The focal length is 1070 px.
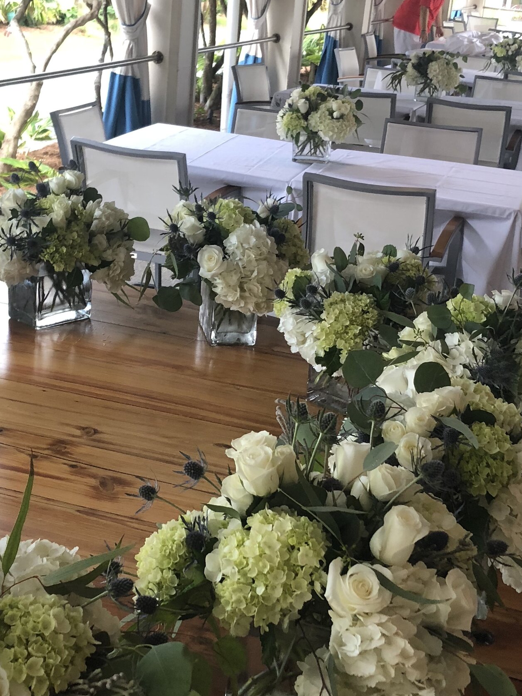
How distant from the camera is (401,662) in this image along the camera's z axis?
3.11ft

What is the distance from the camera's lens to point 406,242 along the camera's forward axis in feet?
11.8

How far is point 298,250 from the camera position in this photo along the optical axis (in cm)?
215

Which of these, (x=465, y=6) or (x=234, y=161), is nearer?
(x=234, y=161)

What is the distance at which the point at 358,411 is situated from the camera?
1.22 meters

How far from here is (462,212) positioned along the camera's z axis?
4093 millimetres

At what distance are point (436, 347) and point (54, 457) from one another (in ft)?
2.02

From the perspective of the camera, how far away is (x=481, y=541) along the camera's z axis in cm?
113

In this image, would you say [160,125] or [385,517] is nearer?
[385,517]

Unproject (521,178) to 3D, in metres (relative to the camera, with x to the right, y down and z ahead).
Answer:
(1.12, -0.72, 4.65)

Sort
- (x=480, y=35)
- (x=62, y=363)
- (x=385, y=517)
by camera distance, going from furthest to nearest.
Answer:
(x=480, y=35) → (x=62, y=363) → (x=385, y=517)

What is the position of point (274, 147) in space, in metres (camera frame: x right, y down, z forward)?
(0.06, -0.90, 4.84)

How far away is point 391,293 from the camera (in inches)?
72.7

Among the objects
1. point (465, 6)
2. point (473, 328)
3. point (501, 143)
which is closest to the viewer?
point (473, 328)

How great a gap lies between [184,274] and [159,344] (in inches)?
6.2

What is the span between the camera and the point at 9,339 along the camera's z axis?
212 centimetres

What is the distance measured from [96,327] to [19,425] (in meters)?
0.51

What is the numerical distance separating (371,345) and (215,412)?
0.30 m

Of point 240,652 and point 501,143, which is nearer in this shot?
point 240,652

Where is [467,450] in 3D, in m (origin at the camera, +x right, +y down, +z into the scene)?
(0.22, 0.11, 1.15)

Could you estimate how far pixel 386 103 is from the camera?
225 inches

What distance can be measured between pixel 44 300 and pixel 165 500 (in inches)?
33.0

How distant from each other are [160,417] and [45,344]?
41 centimetres
